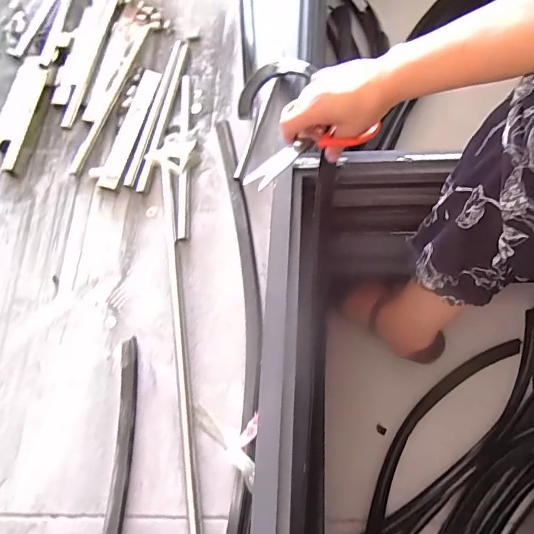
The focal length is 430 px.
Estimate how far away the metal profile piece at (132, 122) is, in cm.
98.4
